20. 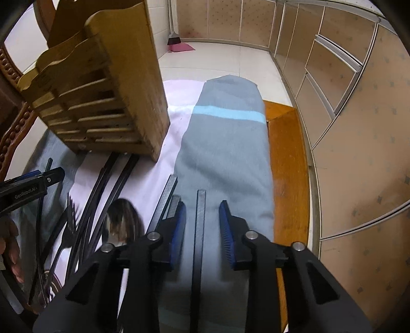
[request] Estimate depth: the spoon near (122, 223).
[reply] Along the camera's viewing axis, the spoon near (122, 223) is 0.100 meters out.
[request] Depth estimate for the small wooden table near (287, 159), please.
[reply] The small wooden table near (287, 159) lies at roughly 0.150 meters from the camera.
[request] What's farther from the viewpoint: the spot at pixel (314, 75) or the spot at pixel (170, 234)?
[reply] Between the spot at pixel (314, 75) and the spot at pixel (170, 234), the object deeper in the scene is the spot at pixel (314, 75).
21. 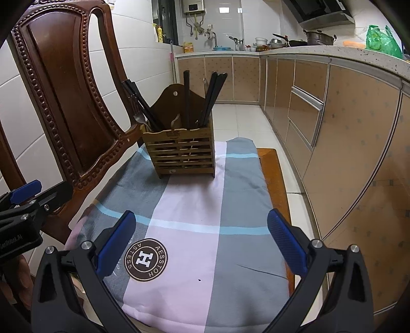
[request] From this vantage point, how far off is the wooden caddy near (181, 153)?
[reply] The wooden caddy near (181, 153) lies at roughly 0.323 meters from the camera.
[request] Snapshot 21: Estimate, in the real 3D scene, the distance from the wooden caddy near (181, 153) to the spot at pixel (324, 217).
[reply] The segment joining the wooden caddy near (181, 153) and the spot at pixel (324, 217) has a length of 0.657 meters.
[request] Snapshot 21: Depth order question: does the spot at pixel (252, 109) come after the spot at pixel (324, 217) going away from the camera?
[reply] yep
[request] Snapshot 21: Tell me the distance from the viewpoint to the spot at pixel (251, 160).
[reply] The spot at pixel (251, 160) lies at roughly 0.368 meters from the camera.
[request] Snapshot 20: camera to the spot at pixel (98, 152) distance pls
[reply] The distance between the lens and the spot at pixel (98, 152) is 0.161 meters.
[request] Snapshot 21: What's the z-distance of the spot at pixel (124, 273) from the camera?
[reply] The estimated depth of the spot at pixel (124, 273) from the camera is 0.189 meters.
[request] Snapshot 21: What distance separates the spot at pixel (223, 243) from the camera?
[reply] Looking through the camera, the spot at pixel (223, 243) is about 0.224 meters away.
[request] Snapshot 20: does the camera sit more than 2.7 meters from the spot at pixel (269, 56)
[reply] nope
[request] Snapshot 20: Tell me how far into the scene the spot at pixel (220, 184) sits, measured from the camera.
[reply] Relative to the camera, the spot at pixel (220, 184) sits at a depth of 0.129 meters.
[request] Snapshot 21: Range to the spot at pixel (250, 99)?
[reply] The distance between the lens and the spot at pixel (250, 99) is 2.016 meters.
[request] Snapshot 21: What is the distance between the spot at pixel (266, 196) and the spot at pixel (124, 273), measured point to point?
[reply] The actual distance between the spot at pixel (266, 196) and the spot at pixel (124, 273) is close to 0.289 meters.
